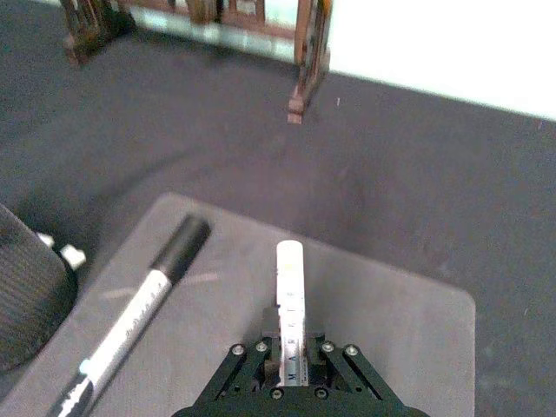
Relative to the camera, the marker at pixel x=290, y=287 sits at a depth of seventeen centimetres.
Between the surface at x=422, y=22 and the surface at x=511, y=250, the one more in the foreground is the surface at x=511, y=250.
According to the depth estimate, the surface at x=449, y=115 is thirty-two centimetres from the camera.
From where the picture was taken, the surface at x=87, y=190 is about twenty-six centimetres away.
